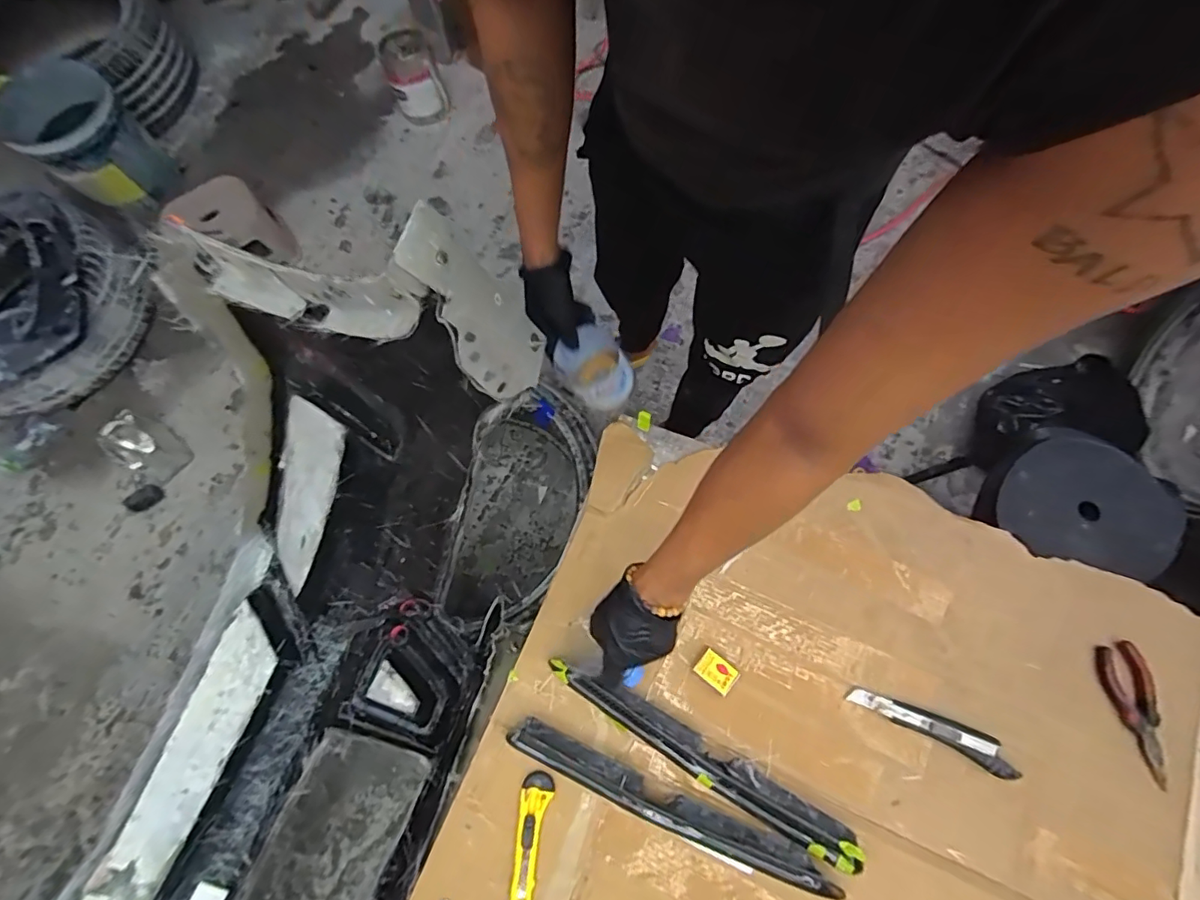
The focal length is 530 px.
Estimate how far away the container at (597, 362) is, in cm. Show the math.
Edges: (577, 329), (626, 401)
True size across the line of sight ≈ 11.5 cm
Apparent size = √((626 − 577)² + (401 − 329)²) = 87 px
Distance = focal length × true size ÷ apparent size = 530 × 11.5 ÷ 87 = 70.1 cm
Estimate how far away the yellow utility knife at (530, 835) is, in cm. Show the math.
Edges: (542, 771), (515, 899)
True size across the line of sight ≈ 15.9 cm
Apparent size = √((542 − 515)² + (899 − 771)²) = 131 px
Distance = focal length × true size ÷ apparent size = 530 × 15.9 ÷ 131 = 64.3 cm
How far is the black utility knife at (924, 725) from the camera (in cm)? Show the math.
Edges: (852, 687), (1022, 775)
True size across the line of sight ≈ 23.4 cm
Apparent size = √((1022 − 852)² + (775 − 687)²) = 191 px
Distance = focal length × true size ÷ apparent size = 530 × 23.4 ÷ 191 = 64.9 cm
